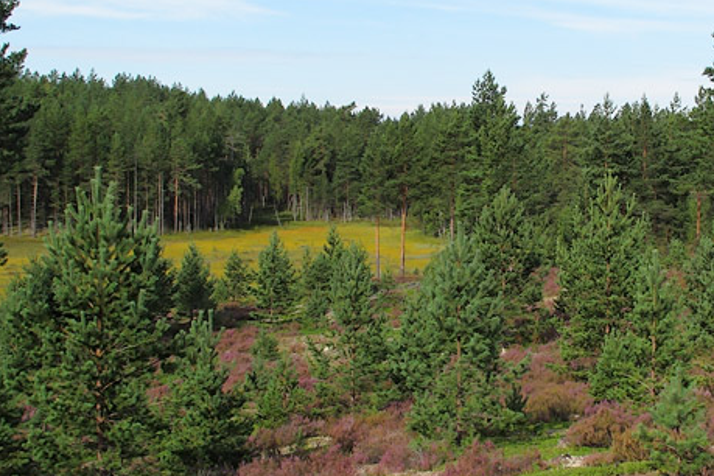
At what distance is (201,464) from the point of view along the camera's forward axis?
2185 centimetres

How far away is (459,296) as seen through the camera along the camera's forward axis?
2379 cm

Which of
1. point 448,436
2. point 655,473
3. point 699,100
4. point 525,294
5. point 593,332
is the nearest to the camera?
point 655,473

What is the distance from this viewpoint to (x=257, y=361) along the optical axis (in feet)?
106

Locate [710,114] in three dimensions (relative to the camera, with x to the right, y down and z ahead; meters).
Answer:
(21.35, -7.46, 50.37)

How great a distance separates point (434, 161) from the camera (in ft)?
203

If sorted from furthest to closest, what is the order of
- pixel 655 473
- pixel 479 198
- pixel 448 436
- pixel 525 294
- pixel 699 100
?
pixel 699 100 → pixel 479 198 → pixel 525 294 → pixel 448 436 → pixel 655 473

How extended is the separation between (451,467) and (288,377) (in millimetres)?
10062

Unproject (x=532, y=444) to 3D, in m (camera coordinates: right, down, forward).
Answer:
(5.08, 5.93, 24.21)

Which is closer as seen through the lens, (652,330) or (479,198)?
(652,330)

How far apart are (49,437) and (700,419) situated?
48.7ft

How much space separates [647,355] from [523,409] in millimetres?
4366

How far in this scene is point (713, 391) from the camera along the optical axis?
26315mm

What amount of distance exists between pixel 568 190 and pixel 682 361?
164 ft

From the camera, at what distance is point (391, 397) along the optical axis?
2948 cm

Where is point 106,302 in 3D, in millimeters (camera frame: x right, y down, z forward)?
(-5612, 1529, 20889)

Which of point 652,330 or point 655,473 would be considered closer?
point 655,473

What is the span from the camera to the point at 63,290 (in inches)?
817

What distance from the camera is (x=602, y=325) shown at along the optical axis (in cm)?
2999

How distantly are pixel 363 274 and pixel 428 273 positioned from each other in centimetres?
806

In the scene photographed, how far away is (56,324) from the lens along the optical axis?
846 inches

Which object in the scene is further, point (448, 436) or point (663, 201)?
point (663, 201)

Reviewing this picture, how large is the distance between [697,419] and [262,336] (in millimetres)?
20758
